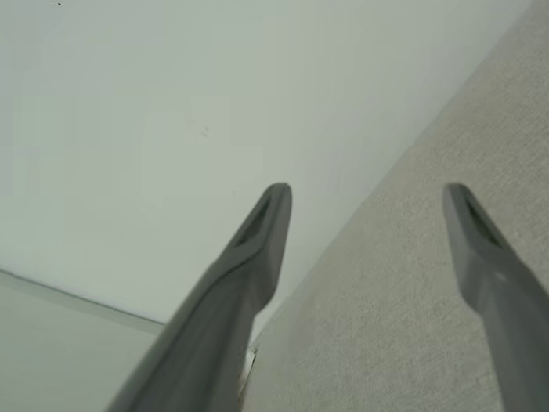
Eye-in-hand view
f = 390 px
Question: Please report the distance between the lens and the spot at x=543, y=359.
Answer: around 0.054 meters

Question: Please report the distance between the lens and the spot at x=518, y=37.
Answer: around 0.306 meters

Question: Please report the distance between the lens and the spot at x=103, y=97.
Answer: around 0.736 meters

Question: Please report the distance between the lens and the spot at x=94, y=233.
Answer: around 0.984 meters

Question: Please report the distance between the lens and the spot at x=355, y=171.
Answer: around 0.721 meters

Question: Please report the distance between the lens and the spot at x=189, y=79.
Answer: around 0.675 meters

